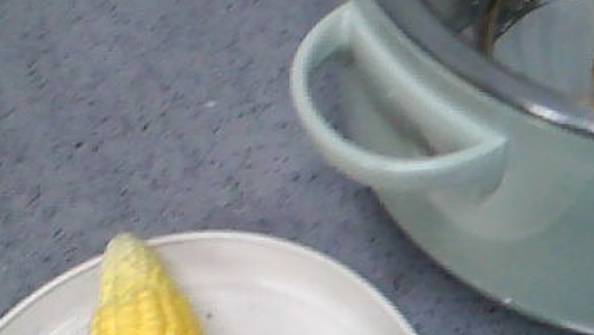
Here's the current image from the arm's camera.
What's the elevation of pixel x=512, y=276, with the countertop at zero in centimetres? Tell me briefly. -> Its height is 5.3 centimetres.
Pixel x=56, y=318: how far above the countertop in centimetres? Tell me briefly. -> Its height is 2.1 centimetres.
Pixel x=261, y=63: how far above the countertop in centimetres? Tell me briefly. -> It's 0.0 centimetres up.
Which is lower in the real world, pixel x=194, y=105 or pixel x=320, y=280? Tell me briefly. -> It's pixel x=194, y=105.
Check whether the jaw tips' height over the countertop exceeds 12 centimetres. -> Yes.
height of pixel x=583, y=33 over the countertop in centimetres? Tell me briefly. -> Its height is 1.9 centimetres.
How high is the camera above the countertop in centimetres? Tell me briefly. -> It's 31.2 centimetres up.
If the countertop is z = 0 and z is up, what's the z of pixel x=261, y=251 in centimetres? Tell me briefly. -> Its height is 2.4 centimetres.
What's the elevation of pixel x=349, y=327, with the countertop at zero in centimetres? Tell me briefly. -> Its height is 1.7 centimetres.
